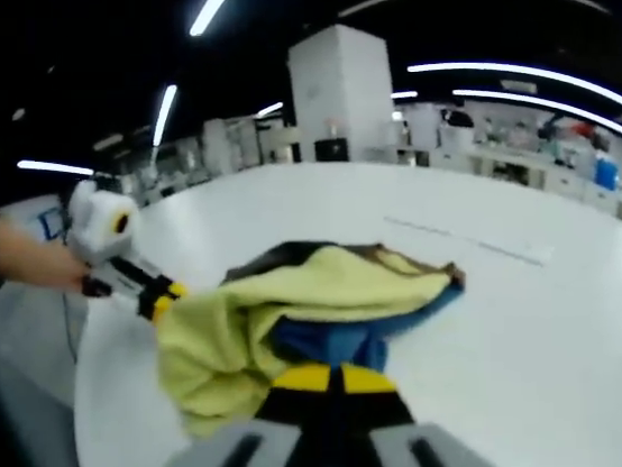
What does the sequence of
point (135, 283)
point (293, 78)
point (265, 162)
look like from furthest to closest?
point (265, 162), point (293, 78), point (135, 283)

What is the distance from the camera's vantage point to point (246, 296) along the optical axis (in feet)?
0.452

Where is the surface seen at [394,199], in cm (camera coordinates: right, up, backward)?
(20.1, 8.6, -54.3)

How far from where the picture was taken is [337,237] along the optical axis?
0.388 meters

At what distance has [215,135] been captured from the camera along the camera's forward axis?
17.220ft

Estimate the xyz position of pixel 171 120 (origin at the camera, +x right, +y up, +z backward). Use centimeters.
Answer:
(-331.8, 272.1, -440.0)

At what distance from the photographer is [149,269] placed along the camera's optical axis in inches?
9.48

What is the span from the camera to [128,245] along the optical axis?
220 mm

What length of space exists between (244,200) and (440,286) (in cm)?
70.8

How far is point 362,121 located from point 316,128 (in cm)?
62.0

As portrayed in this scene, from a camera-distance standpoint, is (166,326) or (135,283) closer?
(166,326)

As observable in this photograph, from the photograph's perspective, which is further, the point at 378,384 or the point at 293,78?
the point at 293,78

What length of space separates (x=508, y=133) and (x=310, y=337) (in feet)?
19.982

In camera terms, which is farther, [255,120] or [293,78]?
[255,120]

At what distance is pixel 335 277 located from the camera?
0.735 feet

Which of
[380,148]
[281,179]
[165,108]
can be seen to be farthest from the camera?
[165,108]

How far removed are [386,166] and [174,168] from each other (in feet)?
17.662

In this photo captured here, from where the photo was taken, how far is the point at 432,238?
33.3cm

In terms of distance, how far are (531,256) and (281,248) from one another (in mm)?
372

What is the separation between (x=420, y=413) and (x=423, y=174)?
2.789ft

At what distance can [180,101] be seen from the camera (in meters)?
3.957

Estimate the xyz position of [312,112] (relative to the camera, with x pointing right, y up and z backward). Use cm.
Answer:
(-0.5, 161.2, -285.3)

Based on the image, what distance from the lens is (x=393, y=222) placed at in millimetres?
412
